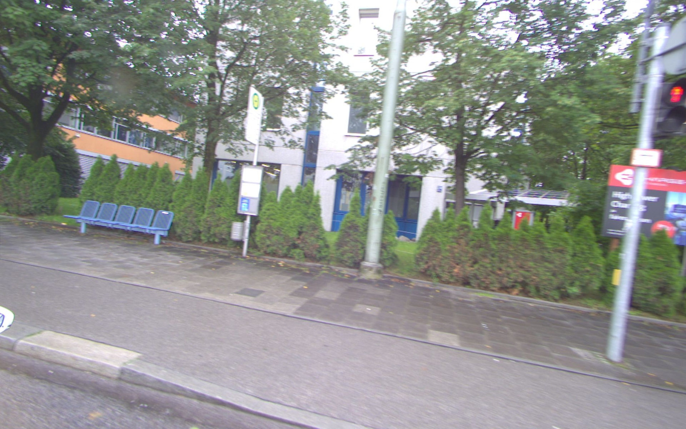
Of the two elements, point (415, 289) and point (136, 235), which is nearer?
point (415, 289)

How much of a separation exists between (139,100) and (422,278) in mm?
7412

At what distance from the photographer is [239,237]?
7776 millimetres

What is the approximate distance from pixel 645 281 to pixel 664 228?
1.00 meters

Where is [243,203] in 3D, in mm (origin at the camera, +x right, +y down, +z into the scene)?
(-2272, -441, 7946)

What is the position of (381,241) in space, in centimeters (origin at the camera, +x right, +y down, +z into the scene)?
(77, 35, 723)

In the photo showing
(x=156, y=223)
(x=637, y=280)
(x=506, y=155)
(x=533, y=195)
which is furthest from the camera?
(x=533, y=195)

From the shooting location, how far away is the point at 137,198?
8.60 m

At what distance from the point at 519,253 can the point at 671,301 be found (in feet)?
8.10

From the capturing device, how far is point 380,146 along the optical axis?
6966 millimetres

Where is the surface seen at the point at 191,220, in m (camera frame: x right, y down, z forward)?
(-3.57, -0.08, 8.21)

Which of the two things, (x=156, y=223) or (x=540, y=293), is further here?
(x=156, y=223)

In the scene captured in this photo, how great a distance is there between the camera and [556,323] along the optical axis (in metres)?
5.60

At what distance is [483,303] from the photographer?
6.25 meters

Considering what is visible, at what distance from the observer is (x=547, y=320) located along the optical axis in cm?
561

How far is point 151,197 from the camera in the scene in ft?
27.8

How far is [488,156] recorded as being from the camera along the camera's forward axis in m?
7.26

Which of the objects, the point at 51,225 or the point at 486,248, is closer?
the point at 486,248

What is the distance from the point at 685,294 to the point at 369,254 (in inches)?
224

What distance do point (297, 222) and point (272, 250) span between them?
860mm

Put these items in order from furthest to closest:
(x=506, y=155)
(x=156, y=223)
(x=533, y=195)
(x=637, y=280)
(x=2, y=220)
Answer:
1. (x=533, y=195)
2. (x=2, y=220)
3. (x=156, y=223)
4. (x=506, y=155)
5. (x=637, y=280)

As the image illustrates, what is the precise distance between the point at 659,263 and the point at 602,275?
89 cm

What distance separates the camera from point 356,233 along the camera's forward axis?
7308mm
